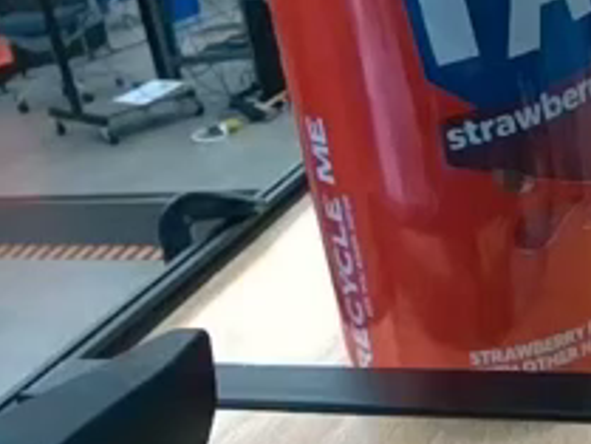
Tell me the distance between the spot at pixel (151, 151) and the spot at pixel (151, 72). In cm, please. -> 120.2 centimetres
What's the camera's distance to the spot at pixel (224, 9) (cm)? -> 556.4 centimetres
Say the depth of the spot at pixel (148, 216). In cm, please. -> 367.3 centimetres
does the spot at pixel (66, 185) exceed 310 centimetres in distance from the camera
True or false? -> true
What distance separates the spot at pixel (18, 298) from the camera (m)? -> 3.201 metres
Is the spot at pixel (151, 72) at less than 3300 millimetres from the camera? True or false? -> false
